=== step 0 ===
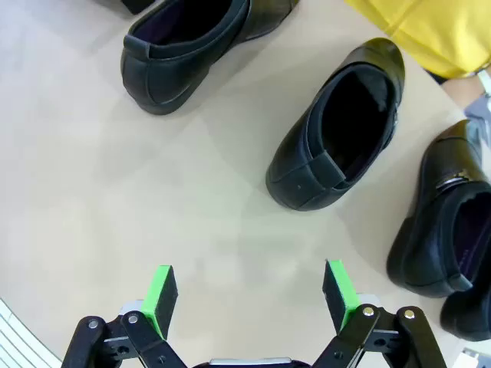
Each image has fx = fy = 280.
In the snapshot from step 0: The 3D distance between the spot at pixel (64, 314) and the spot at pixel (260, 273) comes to 20.6 cm.
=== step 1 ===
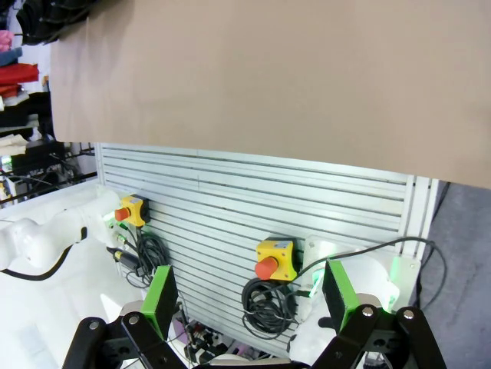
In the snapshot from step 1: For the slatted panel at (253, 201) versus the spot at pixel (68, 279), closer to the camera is the slatted panel at (253, 201).
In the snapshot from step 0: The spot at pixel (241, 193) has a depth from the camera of 26.7 cm.
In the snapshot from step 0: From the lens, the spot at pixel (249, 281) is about 25.5 cm away.
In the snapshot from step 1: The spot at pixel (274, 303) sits 64.7 cm from the camera.
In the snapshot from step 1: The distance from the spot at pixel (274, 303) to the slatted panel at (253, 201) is 26.2 cm.
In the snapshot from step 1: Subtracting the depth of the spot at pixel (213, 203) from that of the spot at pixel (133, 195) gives 17.2 cm.
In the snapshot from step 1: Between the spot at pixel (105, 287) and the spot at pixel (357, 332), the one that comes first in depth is the spot at pixel (357, 332).
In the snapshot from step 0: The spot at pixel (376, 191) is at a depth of 28.9 cm.
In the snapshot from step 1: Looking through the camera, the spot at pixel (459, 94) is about 25.4 cm away.
